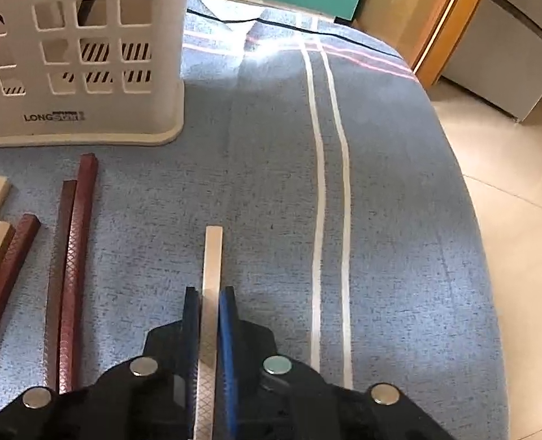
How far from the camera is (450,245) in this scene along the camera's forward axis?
16.2 centimetres

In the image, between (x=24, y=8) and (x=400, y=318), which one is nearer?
(x=24, y=8)

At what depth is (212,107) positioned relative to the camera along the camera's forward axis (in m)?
0.184

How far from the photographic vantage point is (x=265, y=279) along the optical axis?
14.0cm

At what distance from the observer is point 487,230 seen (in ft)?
3.058

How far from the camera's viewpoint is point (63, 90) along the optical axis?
12.9 cm

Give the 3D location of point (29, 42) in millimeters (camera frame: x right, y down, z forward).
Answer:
(-95, -74, 103)

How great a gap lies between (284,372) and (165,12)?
5.00 inches

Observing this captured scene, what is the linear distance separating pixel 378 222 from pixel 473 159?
1203 mm

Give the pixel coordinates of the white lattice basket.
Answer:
[57, 127]

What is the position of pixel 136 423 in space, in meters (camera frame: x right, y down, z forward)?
(-0.028, 0.046, 0.063)

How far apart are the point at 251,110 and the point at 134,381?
0.503 feet

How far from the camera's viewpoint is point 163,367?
7.8 centimetres

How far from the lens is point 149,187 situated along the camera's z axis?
0.149 m

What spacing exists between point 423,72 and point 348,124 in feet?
3.397

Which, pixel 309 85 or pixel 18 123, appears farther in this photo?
pixel 309 85

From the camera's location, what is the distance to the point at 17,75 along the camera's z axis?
0.114 m

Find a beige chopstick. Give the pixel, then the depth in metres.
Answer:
[213,251], 0.137 metres

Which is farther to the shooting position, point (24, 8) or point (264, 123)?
point (264, 123)
